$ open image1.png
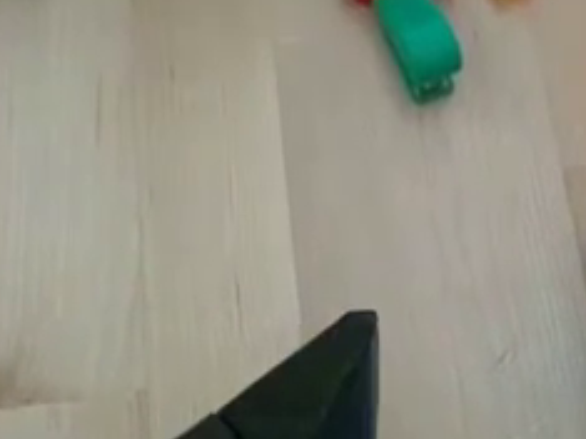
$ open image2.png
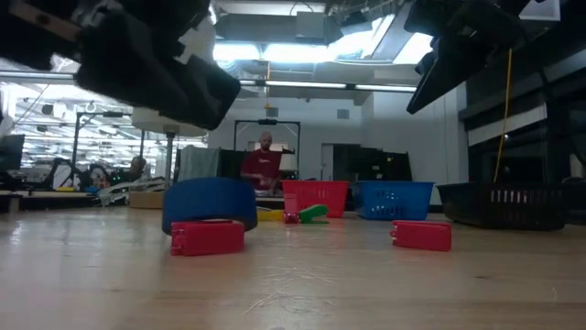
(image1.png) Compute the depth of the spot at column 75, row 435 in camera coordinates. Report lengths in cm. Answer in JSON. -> {"result_cm": 24.8}
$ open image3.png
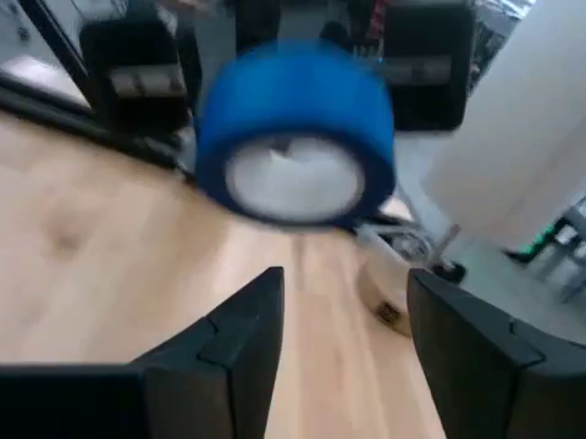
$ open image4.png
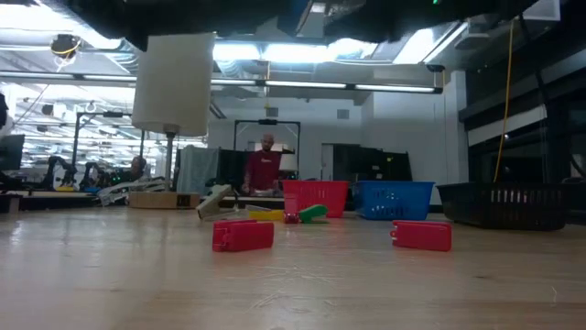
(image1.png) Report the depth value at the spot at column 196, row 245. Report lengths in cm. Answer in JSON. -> {"result_cm": 26.4}
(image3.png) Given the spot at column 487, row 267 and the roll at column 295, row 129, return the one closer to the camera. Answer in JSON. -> {"result": "roll at column 295, row 129"}
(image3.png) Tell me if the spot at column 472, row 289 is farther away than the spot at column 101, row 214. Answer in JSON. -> {"result": true}
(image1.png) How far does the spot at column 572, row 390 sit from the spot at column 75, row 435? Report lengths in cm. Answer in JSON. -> {"result_cm": 14.9}
